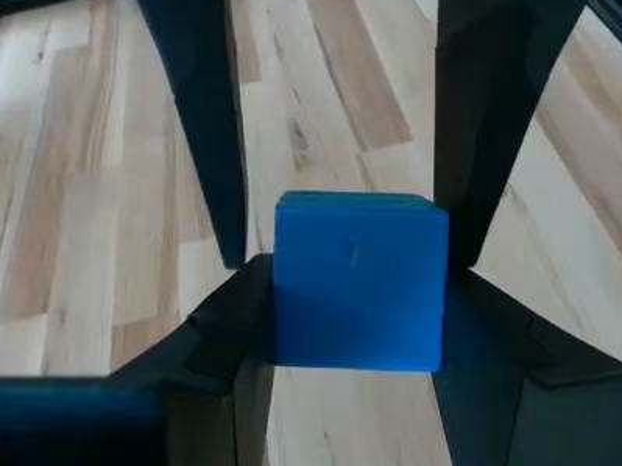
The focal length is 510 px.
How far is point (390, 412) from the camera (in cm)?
26.4
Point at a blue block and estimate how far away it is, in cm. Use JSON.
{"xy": [359, 257], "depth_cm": 9.1}
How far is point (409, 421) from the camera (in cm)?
26.0
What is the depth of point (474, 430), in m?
0.076
